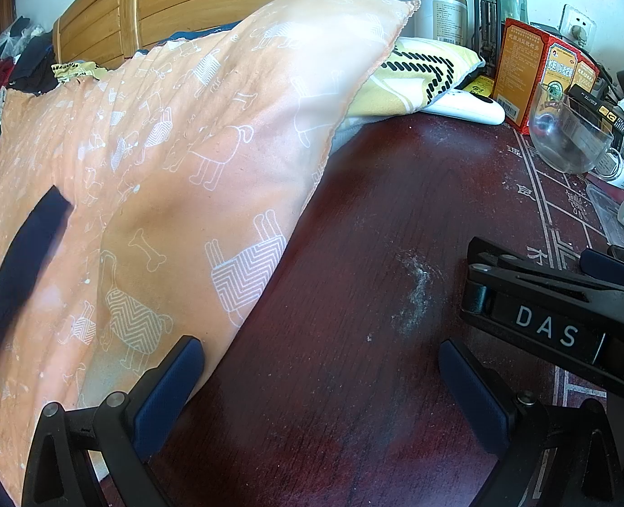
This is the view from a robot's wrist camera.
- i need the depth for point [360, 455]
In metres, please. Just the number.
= 0.092
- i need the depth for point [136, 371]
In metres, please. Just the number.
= 0.101
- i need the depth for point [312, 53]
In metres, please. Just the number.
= 0.129
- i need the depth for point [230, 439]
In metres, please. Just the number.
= 0.098
